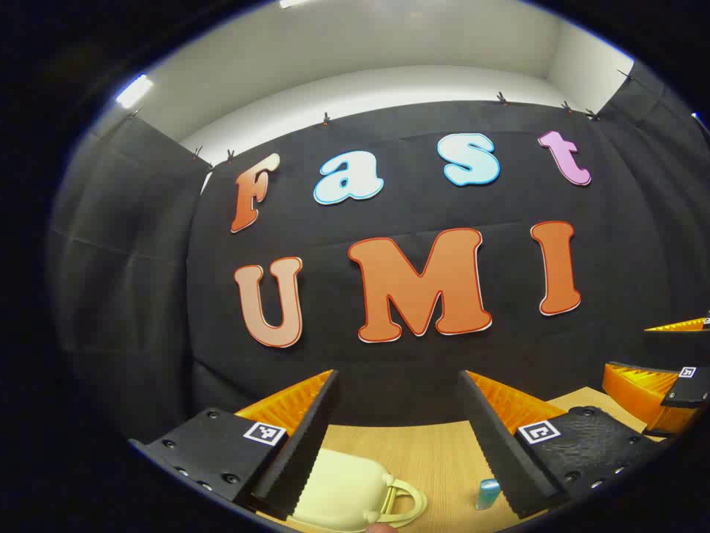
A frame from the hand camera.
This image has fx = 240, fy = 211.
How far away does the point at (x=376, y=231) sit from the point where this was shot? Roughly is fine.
0.69 meters
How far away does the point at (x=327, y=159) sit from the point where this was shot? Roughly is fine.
0.74 meters
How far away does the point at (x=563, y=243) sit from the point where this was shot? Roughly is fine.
0.52 meters
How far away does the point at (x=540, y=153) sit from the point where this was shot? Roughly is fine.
0.57 meters
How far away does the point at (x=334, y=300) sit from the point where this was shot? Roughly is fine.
0.70 meters
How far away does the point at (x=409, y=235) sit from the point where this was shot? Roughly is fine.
0.66 meters
